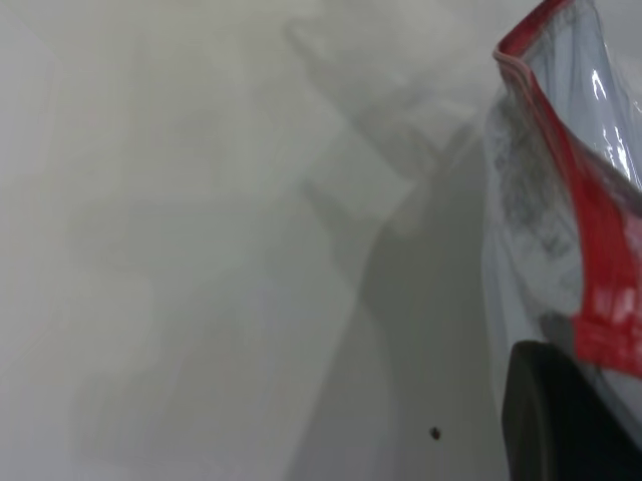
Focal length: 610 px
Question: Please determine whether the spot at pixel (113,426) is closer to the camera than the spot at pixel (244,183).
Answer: yes

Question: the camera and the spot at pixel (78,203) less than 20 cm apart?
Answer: no

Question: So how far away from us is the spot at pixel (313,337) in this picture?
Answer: 26.6 cm

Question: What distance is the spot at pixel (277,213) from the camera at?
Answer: 29.9 cm

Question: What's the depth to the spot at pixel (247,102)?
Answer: 33.6 cm

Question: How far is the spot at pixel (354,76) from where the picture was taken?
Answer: 36.4 cm

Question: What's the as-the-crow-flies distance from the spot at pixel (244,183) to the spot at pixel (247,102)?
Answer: 5.7 cm

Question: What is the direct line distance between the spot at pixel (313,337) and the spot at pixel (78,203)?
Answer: 12.3 cm

